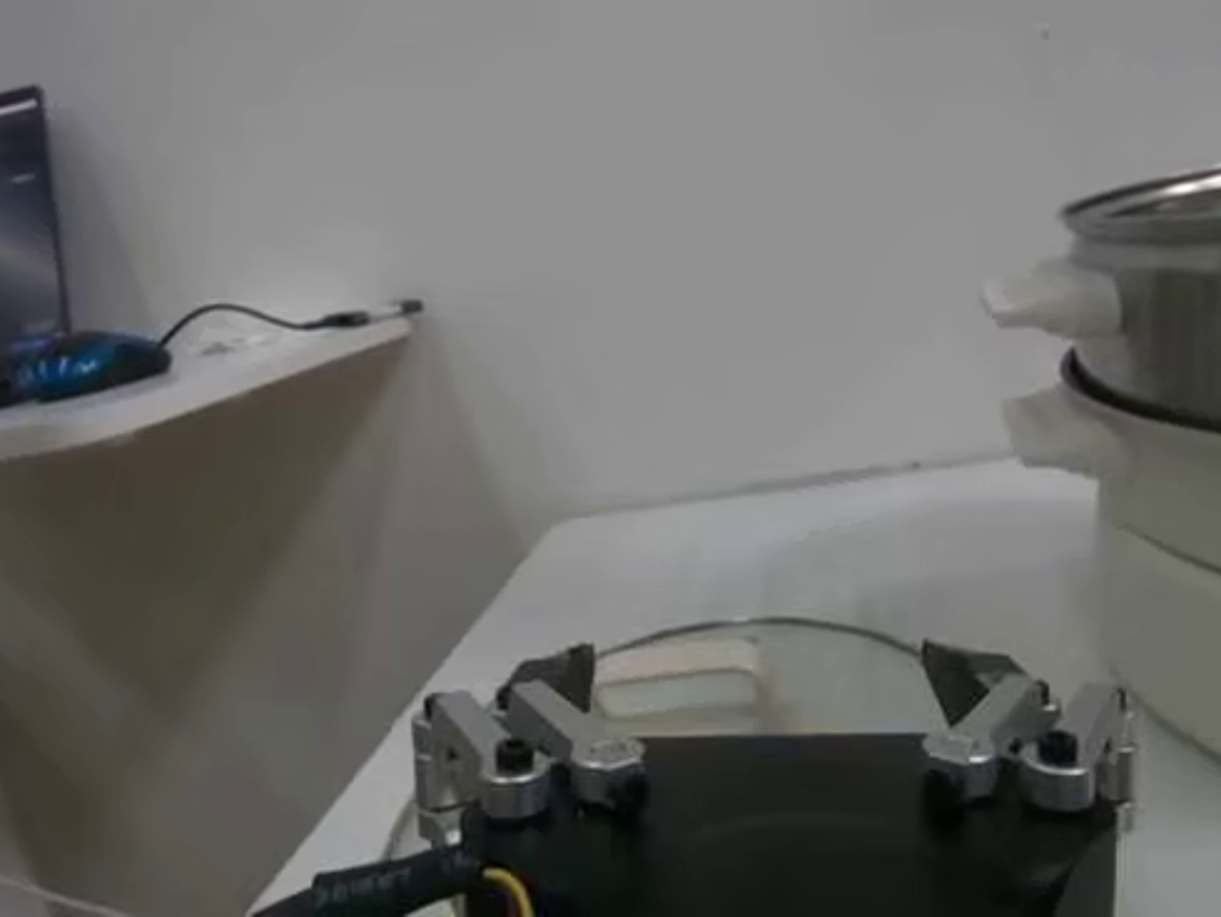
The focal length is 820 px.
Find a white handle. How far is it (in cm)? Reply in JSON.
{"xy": [1062, 300], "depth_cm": 31.7}
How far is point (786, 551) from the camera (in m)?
0.60
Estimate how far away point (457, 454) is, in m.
0.77
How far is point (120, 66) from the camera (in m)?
0.70
